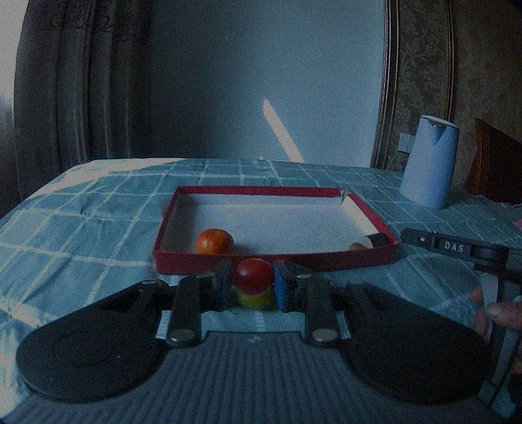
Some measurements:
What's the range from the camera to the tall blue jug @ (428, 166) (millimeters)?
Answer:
492 millimetres
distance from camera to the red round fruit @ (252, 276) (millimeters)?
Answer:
138 millimetres
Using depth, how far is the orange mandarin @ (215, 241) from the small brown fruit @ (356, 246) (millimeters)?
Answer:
181 millimetres
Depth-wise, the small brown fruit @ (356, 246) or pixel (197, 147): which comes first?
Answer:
The small brown fruit @ (356, 246)
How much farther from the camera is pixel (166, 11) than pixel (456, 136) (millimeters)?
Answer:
535 millimetres
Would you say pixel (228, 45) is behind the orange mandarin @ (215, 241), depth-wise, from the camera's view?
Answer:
Yes
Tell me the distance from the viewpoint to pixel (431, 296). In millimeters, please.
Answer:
235 millimetres
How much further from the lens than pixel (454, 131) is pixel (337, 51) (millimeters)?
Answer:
525 millimetres
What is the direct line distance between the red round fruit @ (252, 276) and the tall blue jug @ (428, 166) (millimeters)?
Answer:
582 millimetres
